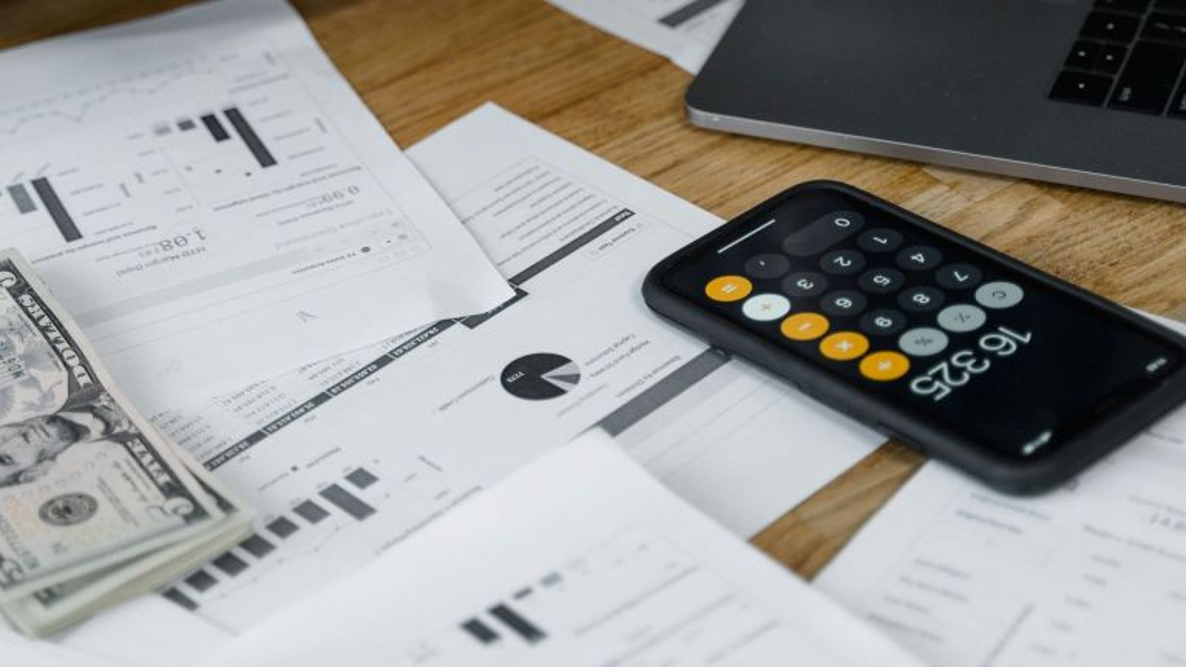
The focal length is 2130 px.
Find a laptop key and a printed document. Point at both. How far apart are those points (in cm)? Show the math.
Laptop key: at (1148, 77), depth ≈ 70.6 cm
Printed document: at (504, 383), depth ≈ 64.6 cm
Offset across the image ≈ 23.4 cm
Depth offset = 70.6 − 64.6 = 6.0 cm
Straight-line distance = √(offset across the image² + depth offset²) = √(23.4² + 6.0²) = 24.2 cm
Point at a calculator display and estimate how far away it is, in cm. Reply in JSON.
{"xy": [924, 321], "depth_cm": 62.6}
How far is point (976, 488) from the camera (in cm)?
59.2
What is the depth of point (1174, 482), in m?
0.59
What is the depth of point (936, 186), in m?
0.71
